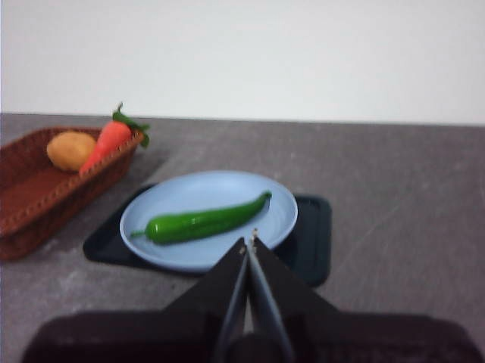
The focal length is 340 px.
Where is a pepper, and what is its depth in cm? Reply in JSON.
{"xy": [167, 228], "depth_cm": 36.3}
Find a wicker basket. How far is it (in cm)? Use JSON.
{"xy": [32, 222], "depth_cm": 35.5}
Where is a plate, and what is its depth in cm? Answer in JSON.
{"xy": [202, 190], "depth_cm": 47.9}
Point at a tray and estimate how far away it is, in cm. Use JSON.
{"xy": [304, 251], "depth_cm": 36.8}
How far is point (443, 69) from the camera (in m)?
0.664
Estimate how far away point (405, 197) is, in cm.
46.1
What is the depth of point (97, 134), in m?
0.547
